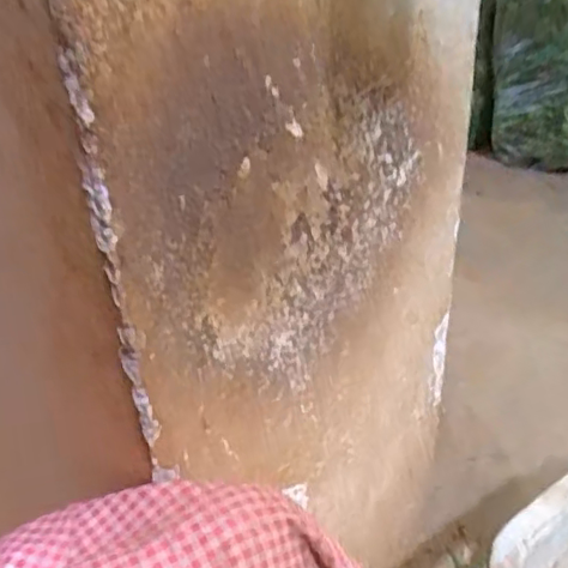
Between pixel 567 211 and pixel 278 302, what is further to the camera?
pixel 567 211

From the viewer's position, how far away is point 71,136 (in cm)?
32.1

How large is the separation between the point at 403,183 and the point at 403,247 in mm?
57

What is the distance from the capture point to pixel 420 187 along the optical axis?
1.871ft

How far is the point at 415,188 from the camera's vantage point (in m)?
0.564

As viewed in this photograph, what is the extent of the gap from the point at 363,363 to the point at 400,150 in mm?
170

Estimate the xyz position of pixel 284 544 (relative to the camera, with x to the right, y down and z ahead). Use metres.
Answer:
(0.000, 0.148, 0.398)

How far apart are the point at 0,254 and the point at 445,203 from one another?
36.1 cm

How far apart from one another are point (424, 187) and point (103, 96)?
0.323m

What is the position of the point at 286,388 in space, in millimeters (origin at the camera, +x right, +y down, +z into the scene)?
(2, 73, 497)

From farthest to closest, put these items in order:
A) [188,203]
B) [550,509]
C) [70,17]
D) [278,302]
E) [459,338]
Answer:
[459,338] > [550,509] > [278,302] > [188,203] > [70,17]

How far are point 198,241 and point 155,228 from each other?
0.033 m

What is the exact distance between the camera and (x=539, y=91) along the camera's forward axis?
5.600 ft

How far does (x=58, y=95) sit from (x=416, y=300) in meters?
0.393

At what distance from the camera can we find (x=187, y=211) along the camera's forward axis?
372mm

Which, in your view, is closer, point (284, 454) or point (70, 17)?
point (70, 17)

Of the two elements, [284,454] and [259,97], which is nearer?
[259,97]

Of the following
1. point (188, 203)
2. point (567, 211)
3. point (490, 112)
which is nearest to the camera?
point (188, 203)

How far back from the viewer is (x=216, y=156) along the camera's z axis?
377 millimetres

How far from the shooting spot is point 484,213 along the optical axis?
5.376 ft

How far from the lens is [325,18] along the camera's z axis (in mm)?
421

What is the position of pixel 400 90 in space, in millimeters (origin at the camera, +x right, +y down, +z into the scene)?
(80, -131, 507)

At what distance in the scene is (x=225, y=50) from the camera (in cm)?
36.3
